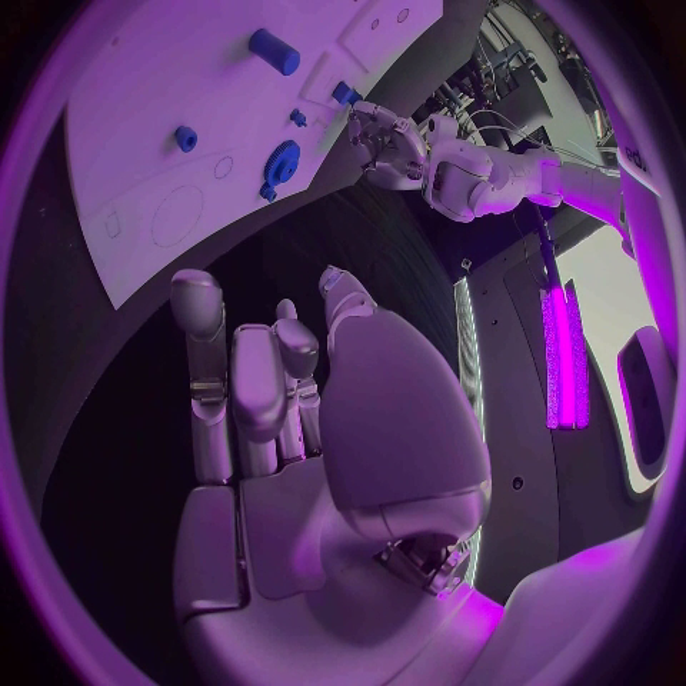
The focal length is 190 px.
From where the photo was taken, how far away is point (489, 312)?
1.676 meters

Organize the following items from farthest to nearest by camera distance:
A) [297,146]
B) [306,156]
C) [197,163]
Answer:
[306,156] → [297,146] → [197,163]

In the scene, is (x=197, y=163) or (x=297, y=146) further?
(x=297, y=146)

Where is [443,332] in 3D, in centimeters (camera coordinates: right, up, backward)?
(109.7, 8.9, -182.3)

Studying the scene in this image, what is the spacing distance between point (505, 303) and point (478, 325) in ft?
1.177

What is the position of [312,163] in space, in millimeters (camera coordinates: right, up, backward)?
(-49, 272, -302)

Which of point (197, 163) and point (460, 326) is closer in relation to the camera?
point (197, 163)

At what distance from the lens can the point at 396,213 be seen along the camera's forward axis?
75.05 inches

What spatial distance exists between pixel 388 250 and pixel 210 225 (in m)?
1.562

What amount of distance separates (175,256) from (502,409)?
1771 mm

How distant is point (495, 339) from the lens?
146.6 centimetres

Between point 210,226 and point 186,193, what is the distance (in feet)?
0.242

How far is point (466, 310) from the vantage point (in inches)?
78.06

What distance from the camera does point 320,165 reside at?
1.135ft

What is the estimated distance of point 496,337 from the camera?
146.1 cm

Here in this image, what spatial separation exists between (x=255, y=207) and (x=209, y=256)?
0.316ft

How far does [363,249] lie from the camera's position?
132.4 centimetres

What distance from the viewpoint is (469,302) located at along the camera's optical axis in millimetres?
2011

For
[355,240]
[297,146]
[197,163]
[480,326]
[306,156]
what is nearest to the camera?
[197,163]

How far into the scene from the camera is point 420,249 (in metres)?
2.017

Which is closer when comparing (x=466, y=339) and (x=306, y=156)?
(x=306, y=156)

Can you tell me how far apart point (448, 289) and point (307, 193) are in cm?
235.2

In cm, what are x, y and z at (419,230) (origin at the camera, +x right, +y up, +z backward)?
(104.3, 115.4, -218.3)
